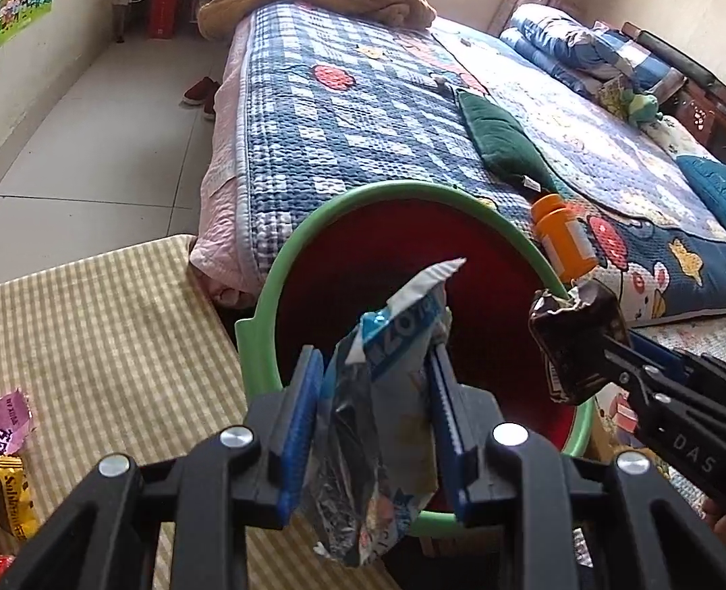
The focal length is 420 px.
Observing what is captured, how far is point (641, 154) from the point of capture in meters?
1.19

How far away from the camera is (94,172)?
100.9 cm

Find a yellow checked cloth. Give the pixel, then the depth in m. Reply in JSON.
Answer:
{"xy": [74, 336], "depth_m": 0.282}

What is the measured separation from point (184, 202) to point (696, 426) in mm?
1160

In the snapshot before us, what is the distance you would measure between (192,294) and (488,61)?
131.8 centimetres

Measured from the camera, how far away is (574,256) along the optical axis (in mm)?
484

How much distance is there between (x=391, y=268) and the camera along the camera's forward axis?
0.38 metres

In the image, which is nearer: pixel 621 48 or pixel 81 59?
pixel 81 59

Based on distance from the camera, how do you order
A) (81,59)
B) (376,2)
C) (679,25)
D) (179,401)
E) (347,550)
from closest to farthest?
1. (347,550)
2. (179,401)
3. (376,2)
4. (81,59)
5. (679,25)

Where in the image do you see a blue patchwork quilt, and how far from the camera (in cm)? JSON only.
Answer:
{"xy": [364, 126], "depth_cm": 56.6}

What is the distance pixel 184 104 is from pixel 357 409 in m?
1.61

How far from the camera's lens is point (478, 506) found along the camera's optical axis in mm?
64

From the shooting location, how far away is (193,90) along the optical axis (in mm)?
1337

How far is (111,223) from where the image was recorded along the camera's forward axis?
36.50 inches

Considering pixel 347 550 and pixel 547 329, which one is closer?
pixel 347 550

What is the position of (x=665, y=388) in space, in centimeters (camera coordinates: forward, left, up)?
(13.8, -12.6, -4.3)

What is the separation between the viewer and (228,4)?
1.01m

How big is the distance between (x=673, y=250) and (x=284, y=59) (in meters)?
0.93

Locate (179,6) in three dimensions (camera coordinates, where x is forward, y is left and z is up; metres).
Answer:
(1.676, 1.017, 1.519)
